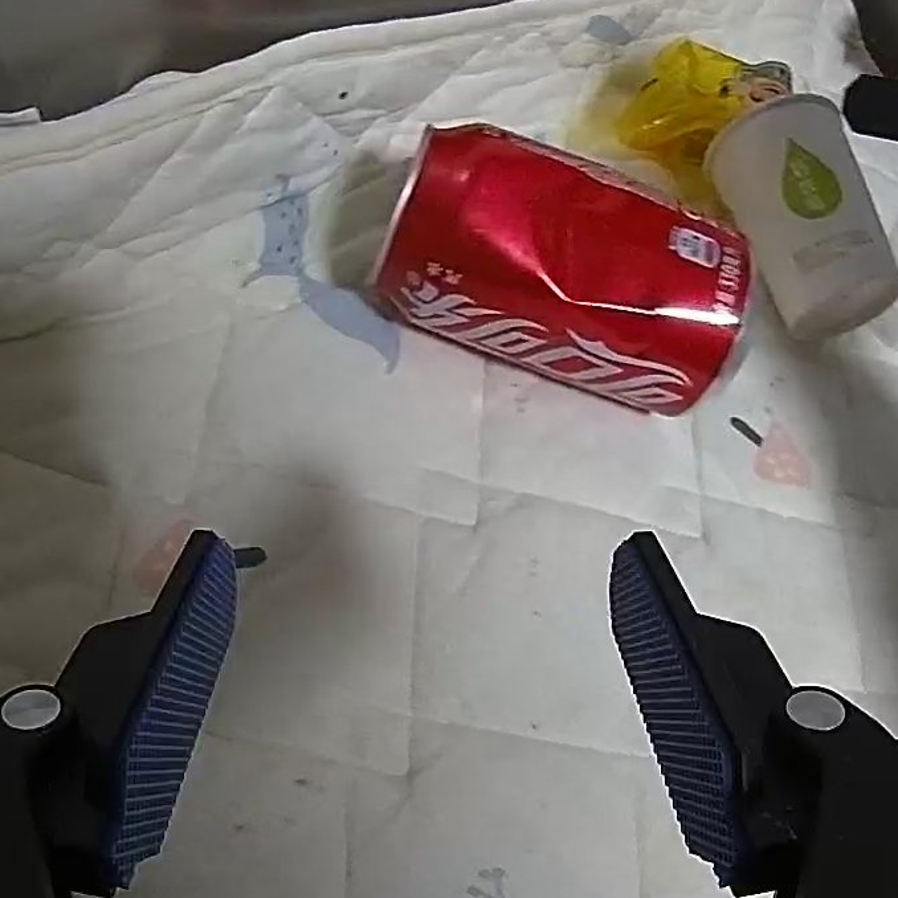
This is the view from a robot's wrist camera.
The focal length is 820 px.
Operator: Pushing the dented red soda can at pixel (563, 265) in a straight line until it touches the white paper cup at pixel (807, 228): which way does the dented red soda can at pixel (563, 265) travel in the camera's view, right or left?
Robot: right
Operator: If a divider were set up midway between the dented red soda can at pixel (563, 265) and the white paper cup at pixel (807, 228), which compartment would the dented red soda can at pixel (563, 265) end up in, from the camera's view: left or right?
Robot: left
